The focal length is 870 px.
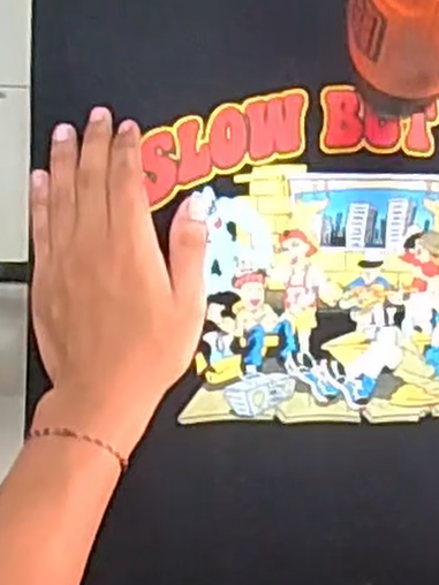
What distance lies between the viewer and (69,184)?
19.92 inches

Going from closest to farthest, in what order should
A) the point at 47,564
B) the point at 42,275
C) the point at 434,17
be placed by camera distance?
the point at 434,17
the point at 47,564
the point at 42,275

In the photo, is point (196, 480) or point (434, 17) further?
point (196, 480)

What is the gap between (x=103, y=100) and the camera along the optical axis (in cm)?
54.0

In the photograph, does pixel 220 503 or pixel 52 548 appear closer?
pixel 52 548

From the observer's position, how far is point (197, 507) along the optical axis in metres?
0.528

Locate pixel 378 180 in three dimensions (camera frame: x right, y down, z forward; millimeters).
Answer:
(98, -69, 528)

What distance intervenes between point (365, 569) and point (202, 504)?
10.4cm

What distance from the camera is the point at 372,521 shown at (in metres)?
0.518

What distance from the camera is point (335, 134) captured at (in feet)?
1.737

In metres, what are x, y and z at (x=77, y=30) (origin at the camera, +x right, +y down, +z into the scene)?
(-0.084, -0.157, 0.536)

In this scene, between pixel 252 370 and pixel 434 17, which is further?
pixel 252 370

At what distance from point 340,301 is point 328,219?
5.0cm

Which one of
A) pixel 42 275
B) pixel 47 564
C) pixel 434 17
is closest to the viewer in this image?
pixel 434 17

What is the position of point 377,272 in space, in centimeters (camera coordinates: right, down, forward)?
(9.7, -1.2, 52.5)

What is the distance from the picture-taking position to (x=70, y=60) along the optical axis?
1.760 feet

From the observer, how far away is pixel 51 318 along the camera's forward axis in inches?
19.54

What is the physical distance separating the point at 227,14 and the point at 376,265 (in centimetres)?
18.2

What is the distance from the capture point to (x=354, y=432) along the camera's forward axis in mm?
523

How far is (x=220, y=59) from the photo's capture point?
1.798 ft

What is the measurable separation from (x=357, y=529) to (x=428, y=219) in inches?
7.57

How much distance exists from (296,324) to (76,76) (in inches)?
7.83

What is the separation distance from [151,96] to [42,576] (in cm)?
28.5
